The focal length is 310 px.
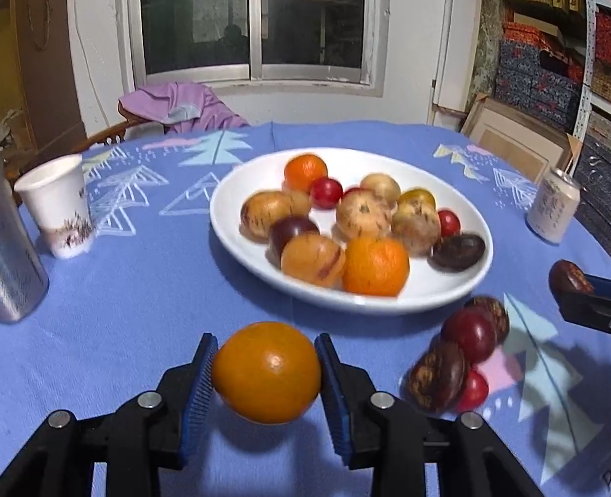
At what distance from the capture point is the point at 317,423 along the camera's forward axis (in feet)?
0.48

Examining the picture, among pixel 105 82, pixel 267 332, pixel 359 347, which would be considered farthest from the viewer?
pixel 105 82

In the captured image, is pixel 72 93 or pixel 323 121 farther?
pixel 323 121

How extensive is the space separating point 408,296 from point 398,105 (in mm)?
1425

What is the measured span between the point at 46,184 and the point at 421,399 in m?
0.31

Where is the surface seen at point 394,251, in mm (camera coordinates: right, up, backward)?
(57, -1, -191)

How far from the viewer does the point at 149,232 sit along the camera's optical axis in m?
0.27

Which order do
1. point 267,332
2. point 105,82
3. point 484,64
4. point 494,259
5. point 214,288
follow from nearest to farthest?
point 267,332 → point 214,288 → point 494,259 → point 105,82 → point 484,64

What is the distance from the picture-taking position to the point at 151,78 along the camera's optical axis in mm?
1138

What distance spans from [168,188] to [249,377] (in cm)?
31.0

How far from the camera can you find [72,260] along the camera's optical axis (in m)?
0.23

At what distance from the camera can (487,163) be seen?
0.51 m

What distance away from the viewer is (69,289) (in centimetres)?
20.0

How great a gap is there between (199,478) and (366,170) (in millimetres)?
346

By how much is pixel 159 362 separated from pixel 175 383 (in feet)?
0.34

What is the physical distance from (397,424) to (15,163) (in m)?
1.15

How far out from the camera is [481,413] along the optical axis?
0.498 feet

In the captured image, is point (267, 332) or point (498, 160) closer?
point (267, 332)

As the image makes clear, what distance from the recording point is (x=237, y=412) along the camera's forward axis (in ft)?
0.30

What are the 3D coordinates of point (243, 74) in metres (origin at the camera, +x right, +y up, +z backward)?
(-0.261, 0.810, -1.235)

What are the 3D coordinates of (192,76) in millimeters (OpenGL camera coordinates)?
(-489, 803, -1187)

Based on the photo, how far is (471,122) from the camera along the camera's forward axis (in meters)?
1.34

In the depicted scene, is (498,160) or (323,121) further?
(323,121)
